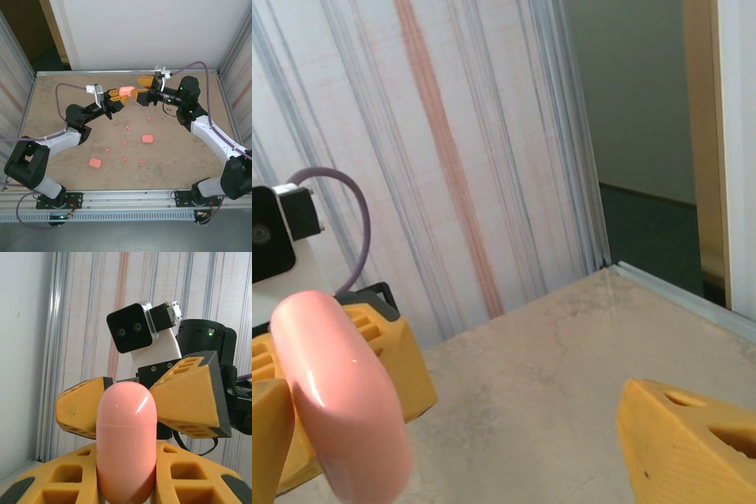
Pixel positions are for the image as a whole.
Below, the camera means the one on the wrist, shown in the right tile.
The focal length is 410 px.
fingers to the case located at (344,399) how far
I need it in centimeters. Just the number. 2.4
